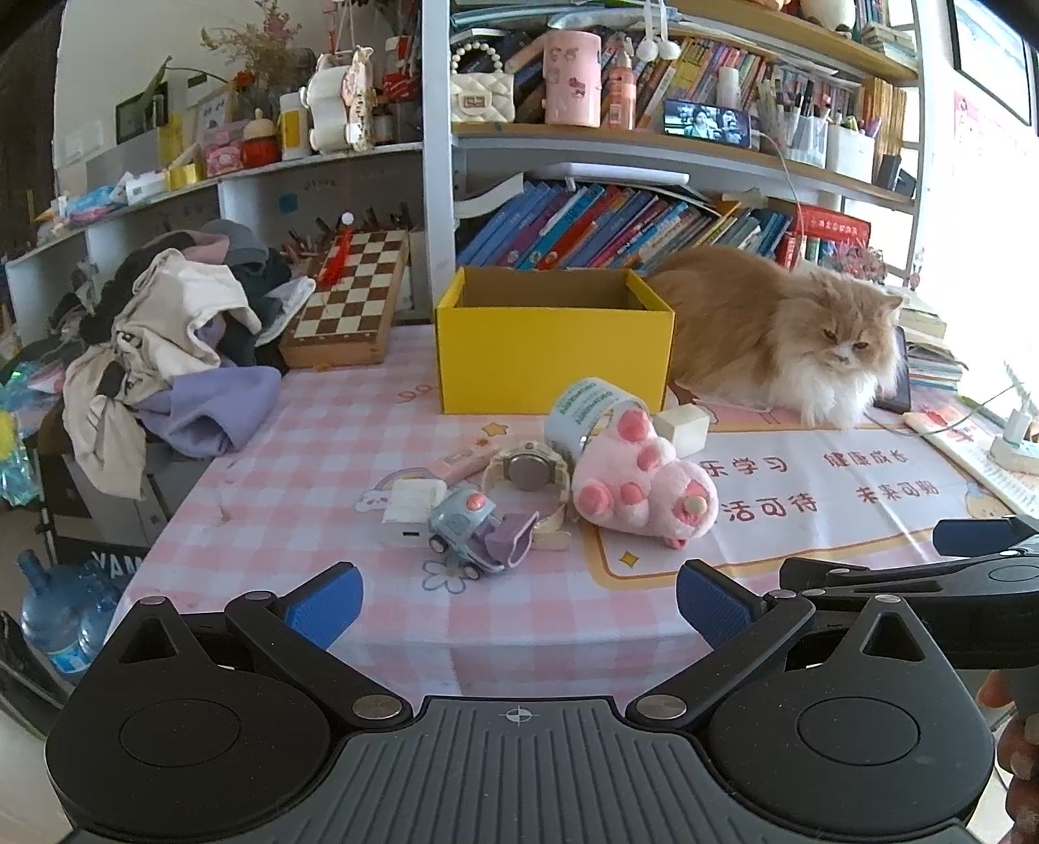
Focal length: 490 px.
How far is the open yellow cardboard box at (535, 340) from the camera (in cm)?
49.8
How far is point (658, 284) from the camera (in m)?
0.59
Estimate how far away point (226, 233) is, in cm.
62.8
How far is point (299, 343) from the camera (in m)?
0.60
